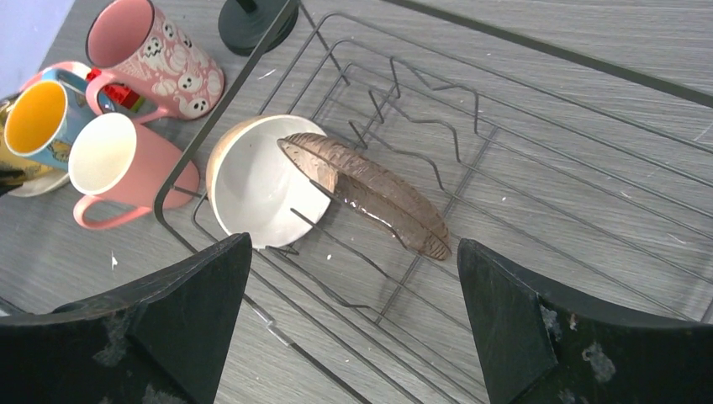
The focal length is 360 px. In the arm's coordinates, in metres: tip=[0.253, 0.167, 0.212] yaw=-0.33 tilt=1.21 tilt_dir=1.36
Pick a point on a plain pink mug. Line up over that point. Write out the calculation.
Plain pink mug: at (127, 173)
Going straight down, the gripper lands at: (419, 286)
Gap right in the picture ≈ -0.247 m
Gap up in the picture ≈ 0.096 m
Picture right, in the arm's axes = (cos(yaw), sin(yaw)) = (cos(-0.33), sin(-0.33)) = (0.946, -0.324)
Picture up, in the arm's axes = (-sin(yaw), cos(yaw)) = (0.324, 0.946)
Move = gap right · picture right + gap up · picture up = -0.247 · (0.946, -0.324) + 0.096 · (0.324, 0.946) = (-0.203, 0.171) m
Goal = tip + move = (0.253, 0.167) + (-0.203, 0.171) = (0.050, 0.338) m
Length of the move = √((-0.203)² + 0.171²) = 0.265 m
Lined up before the move (within 0.02 m)? 0.265 ≥ 0.02, so no
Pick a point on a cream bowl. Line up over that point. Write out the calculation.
Cream bowl: at (261, 189)
Going straight down, the gripper lands at: (419, 286)
Gap right in the picture ≈ -0.135 m
Gap up in the picture ≈ 0.087 m
Picture right, in the arm's axes = (cos(yaw), sin(yaw)) = (cos(-0.33), sin(-0.33)) = (0.946, -0.324)
Picture up, in the arm's axes = (-sin(yaw), cos(yaw)) = (0.324, 0.946)
Move = gap right · picture right + gap up · picture up = -0.135 · (0.946, -0.324) + 0.087 · (0.324, 0.946) = (-0.100, 0.126) m
Goal = tip + move = (0.253, 0.167) + (-0.100, 0.126) = (0.153, 0.293) m
Length of the move = √((-0.100)² + 0.126²) = 0.161 m
Lined up before the move (within 0.02 m)? 0.161 ≥ 0.02, so no
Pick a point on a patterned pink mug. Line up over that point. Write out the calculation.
Patterned pink mug: at (155, 55)
Going straight down, the gripper lands at: (419, 286)
Gap right in the picture ≈ -0.236 m
Gap up in the picture ≈ 0.219 m
Picture right, in the arm's axes = (cos(yaw), sin(yaw)) = (cos(-0.33), sin(-0.33)) = (0.946, -0.324)
Picture up, in the arm's axes = (-sin(yaw), cos(yaw)) = (0.324, 0.946)
Move = gap right · picture right + gap up · picture up = -0.236 · (0.946, -0.324) + 0.219 · (0.324, 0.946) = (-0.152, 0.284) m
Goal = tip + move = (0.253, 0.167) + (-0.152, 0.284) = (0.101, 0.451) m
Length of the move = √((-0.152)² + 0.284²) = 0.322 m
Lined up before the move (within 0.02 m)? 0.322 ≥ 0.02, so no
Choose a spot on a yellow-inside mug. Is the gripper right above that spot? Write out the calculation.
Yellow-inside mug: at (39, 118)
Going straight down, the gripper lands at: (419, 286)
Gap right in the picture ≈ -0.389 m
Gap up in the picture ≈ 0.176 m
Picture right, in the arm's axes = (cos(yaw), sin(yaw)) = (cos(-0.33), sin(-0.33)) = (0.946, -0.324)
Picture up, in the arm's axes = (-sin(yaw), cos(yaw)) = (0.324, 0.946)
Move = gap right · picture right + gap up · picture up = -0.389 · (0.946, -0.324) + 0.176 · (0.324, 0.946) = (-0.311, 0.293) m
Goal = tip + move = (0.253, 0.167) + (-0.311, 0.293) = (-0.058, 0.460) m
Length of the move = √((-0.311)² + 0.293²) = 0.427 m
Lined up (within 0.02 m)? 0.427 ≥ 0.02, so no
